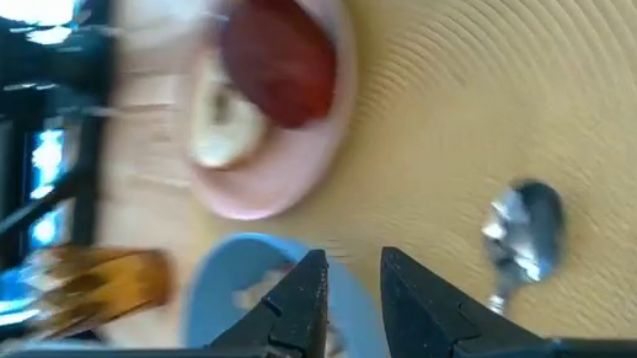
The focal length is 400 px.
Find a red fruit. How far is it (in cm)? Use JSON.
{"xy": [276, 44], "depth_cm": 22.9}
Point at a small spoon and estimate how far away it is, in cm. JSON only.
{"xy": [524, 226], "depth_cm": 18.9}
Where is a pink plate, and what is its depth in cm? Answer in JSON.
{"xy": [249, 192], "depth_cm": 32.1}
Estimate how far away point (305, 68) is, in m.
0.232
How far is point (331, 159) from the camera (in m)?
0.278
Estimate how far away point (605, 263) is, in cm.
17.5
